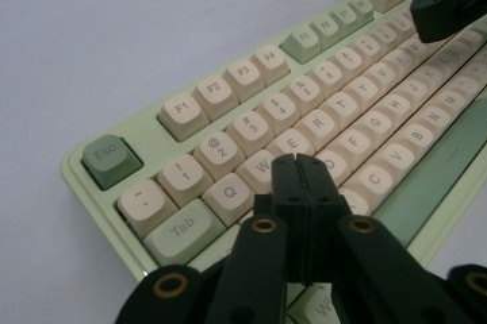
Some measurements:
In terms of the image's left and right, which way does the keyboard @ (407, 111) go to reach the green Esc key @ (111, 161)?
Left.
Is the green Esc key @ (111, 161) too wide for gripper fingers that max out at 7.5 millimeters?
Yes.
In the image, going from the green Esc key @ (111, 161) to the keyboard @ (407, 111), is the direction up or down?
Up.
